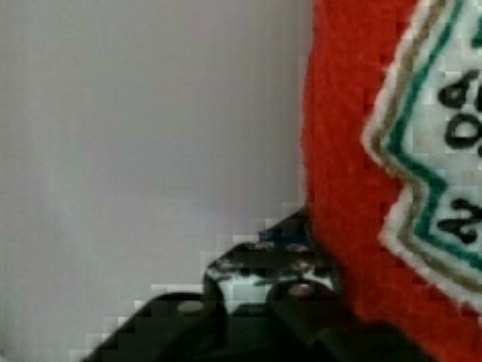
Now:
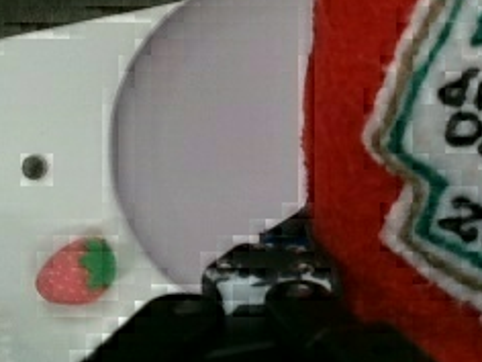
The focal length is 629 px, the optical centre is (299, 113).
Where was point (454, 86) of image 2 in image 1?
moved
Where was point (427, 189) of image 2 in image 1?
moved
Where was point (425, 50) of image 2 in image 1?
moved
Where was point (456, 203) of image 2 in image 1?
moved
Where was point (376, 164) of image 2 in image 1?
moved
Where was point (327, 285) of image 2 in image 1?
on the gripper
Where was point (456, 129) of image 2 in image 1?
moved
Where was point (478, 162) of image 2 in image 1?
moved
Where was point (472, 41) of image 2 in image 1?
moved
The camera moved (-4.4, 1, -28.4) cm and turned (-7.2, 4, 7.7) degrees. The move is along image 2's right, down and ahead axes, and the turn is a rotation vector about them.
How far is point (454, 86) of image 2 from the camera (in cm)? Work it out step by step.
Match in image 1: it moved, so can't triangulate
Depth by eye ~ 10.6 cm
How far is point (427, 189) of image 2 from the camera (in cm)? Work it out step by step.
Match in image 1: it moved, so can't triangulate
Depth by eye ~ 11.3 cm
